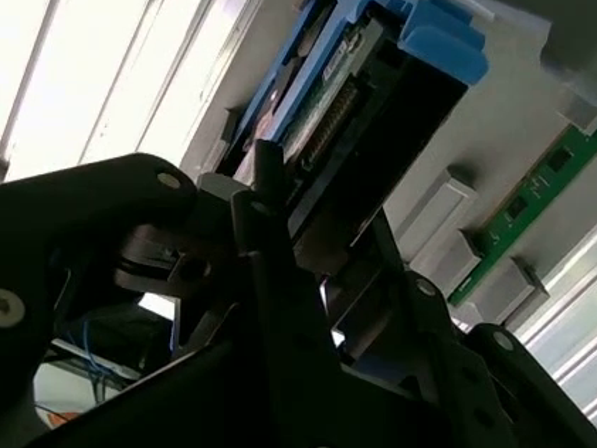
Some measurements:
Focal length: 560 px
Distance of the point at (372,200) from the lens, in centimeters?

13.0

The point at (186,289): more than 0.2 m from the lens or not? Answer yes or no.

No

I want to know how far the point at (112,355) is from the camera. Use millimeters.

1231

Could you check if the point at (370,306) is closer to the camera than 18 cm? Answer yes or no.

Yes

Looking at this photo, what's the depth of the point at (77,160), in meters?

0.296

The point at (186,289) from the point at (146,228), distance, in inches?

0.7

